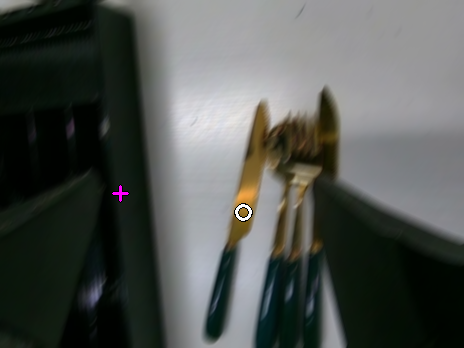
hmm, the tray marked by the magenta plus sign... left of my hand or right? left
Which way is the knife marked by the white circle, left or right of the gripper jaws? right
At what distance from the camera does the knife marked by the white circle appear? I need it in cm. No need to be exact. 29
